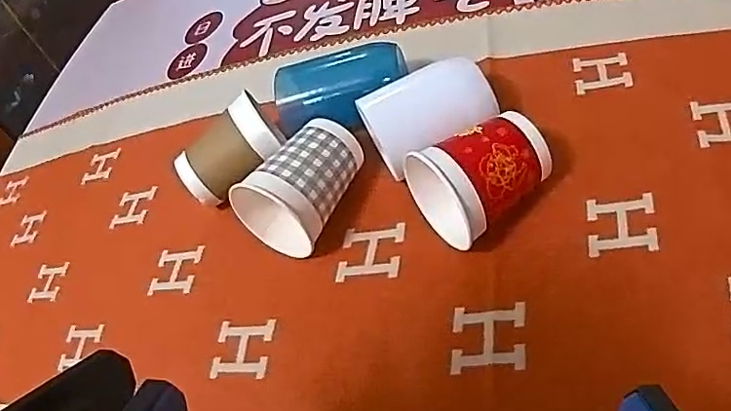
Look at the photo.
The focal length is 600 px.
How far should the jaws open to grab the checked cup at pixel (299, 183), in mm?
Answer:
62
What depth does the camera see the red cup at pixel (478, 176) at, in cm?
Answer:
36.5
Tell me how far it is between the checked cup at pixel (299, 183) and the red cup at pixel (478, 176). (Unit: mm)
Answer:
126
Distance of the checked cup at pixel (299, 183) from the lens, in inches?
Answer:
16.2
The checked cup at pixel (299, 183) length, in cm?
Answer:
10.7
